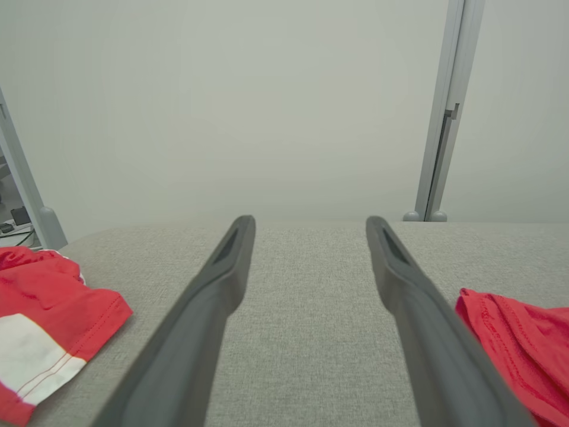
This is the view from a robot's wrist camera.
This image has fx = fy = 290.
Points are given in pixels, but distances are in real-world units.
distance from point (x=521, y=271) to point (x=140, y=123): 30 inches
point (x=363, y=40) camera distance: 22 inches
point (x=46, y=303) depth from viewpoint: 10 inches
true distance point (x=558, y=220) to point (x=409, y=72): 22 inches
Distance (point (x=363, y=40), point (x=246, y=60)): 9 inches
point (x=140, y=123) depth beyond point (x=409, y=72): 5 inches
deeper of point (x=521, y=271) and point (x=558, y=220): point (x=558, y=220)
